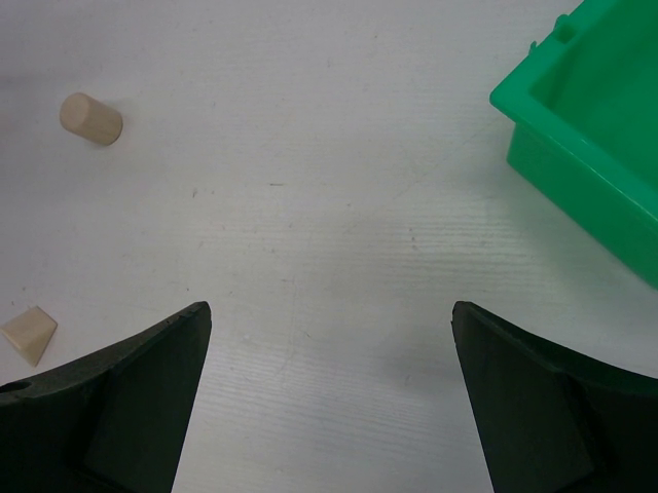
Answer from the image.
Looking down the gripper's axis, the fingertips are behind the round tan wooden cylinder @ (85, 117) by 17 cm.
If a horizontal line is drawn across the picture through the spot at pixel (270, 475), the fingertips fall above it.
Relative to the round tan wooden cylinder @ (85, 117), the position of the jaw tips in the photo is lower.
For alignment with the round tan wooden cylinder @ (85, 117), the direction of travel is left.
